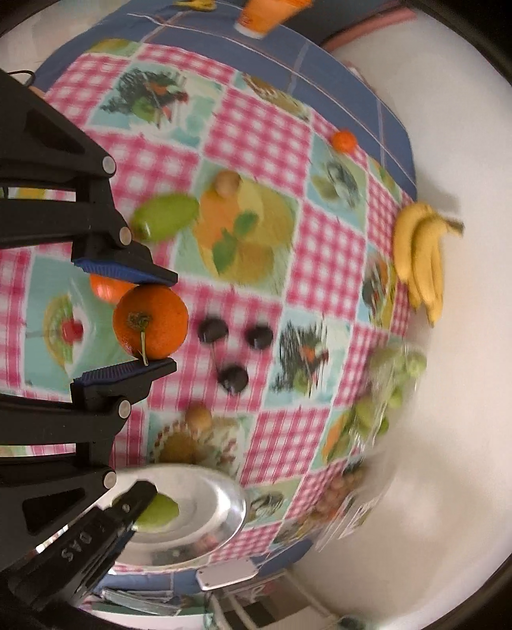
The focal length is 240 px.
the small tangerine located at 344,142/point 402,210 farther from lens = point 402,210
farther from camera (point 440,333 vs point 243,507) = point 440,333
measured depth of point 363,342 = 0.319 meters
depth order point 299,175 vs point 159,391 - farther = point 299,175
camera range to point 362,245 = 0.294 meters
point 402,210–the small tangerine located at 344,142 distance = 0.178 meters
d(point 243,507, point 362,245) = 0.380 meters
